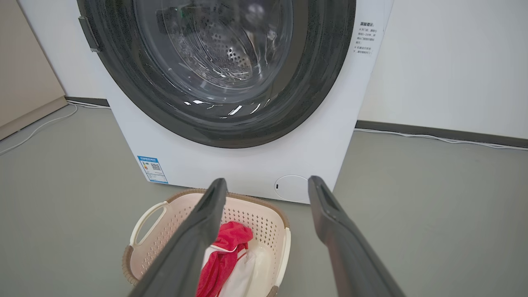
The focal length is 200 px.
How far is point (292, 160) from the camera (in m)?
0.507
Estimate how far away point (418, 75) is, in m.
0.766
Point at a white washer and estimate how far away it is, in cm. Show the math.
Pixel: (244, 119)
Endpoints: (108, 101), (361, 101)
Span in pixels = 361 - 108 = 253 px
True span ≈ 58.0 cm
Distance from the camera = focal length * true span / span in pixels = 200 * 58.0 / 253 = 45.8 cm
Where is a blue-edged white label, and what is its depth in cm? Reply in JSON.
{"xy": [151, 166], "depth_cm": 62.2}
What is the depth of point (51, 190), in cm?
67.6
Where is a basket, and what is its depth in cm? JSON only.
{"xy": [248, 210], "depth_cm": 46.7}
